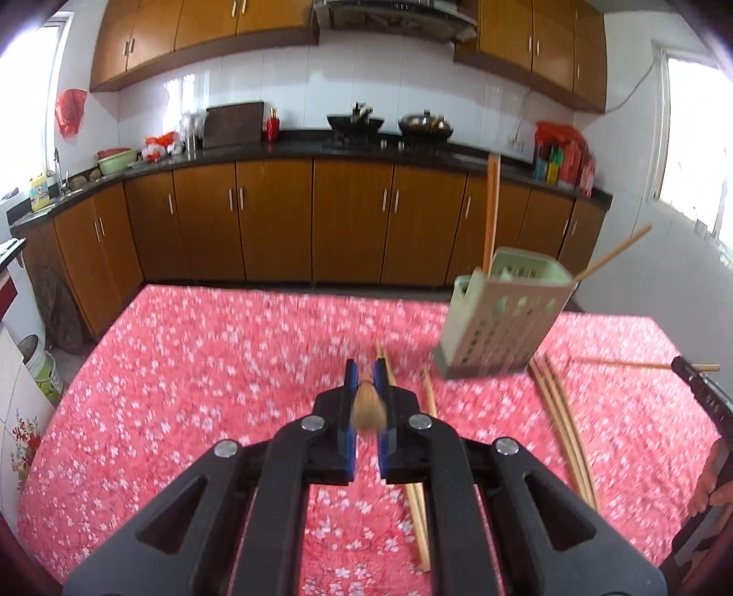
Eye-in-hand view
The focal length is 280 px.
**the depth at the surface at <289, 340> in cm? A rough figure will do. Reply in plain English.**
Around 34 cm.

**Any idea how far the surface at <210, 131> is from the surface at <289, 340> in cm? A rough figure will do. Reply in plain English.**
178 cm or so.

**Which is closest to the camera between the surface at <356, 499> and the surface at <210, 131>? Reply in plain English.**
The surface at <356, 499>.

